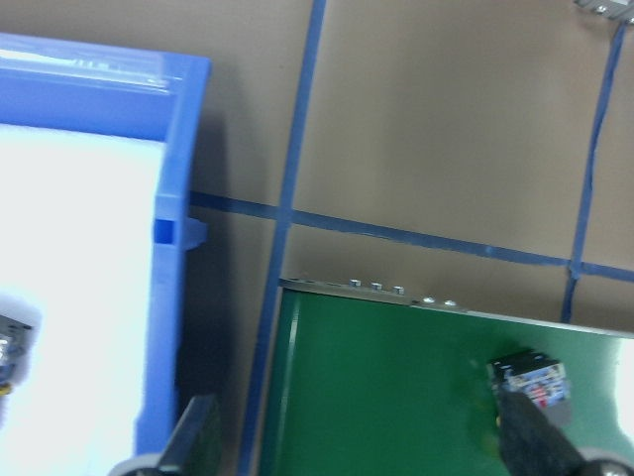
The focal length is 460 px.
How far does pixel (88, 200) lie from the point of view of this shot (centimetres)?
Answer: 29.6 centimetres
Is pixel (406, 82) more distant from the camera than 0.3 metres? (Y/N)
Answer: Y
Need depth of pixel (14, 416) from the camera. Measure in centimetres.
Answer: 28.6 centimetres
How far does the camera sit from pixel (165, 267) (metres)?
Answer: 0.206 metres
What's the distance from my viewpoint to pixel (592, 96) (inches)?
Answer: 15.2 inches
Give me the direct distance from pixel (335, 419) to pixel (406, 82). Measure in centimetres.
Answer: 25.0 centimetres
